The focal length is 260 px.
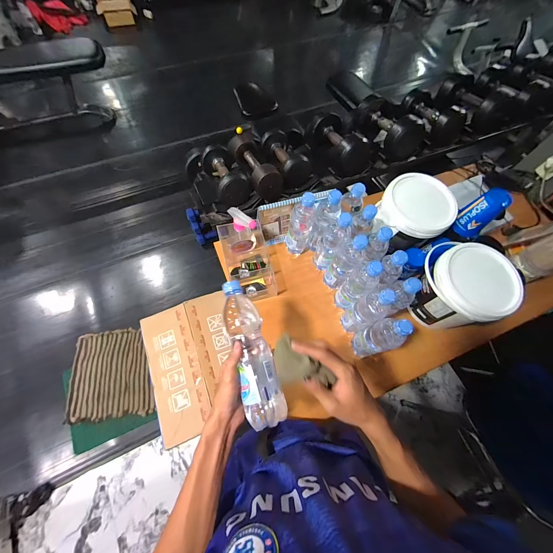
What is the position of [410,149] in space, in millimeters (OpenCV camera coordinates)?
(519, -491, 996)

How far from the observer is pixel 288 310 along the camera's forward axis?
29.75 inches

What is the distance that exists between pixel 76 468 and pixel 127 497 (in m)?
0.283

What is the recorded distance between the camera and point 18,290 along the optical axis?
1636mm

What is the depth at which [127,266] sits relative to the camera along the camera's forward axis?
172.8 centimetres

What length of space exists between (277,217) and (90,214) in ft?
6.582

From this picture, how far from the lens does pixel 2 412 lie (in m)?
1.306

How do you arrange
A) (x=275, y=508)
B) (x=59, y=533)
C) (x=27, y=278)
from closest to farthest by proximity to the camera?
(x=275, y=508), (x=59, y=533), (x=27, y=278)

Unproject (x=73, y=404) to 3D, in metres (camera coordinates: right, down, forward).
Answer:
(-1.058, 0.664, 1.340)

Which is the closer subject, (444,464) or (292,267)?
(292,267)

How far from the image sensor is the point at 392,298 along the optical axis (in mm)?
531

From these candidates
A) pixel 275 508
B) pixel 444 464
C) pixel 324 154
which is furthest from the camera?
pixel 444 464

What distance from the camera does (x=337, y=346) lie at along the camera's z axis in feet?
2.331

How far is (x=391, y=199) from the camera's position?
0.710m

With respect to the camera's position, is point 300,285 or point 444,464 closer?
point 300,285

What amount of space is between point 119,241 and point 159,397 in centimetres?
146.3

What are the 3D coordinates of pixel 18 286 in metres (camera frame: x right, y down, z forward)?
(-1.655, 0.062, 1.651)

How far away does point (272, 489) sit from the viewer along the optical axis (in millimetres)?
360

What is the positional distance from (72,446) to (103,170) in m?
2.019

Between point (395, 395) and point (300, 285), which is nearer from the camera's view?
point (300, 285)

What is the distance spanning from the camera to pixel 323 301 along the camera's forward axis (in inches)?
30.82

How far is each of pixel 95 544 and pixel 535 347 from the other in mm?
2194

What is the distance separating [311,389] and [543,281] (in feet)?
3.957
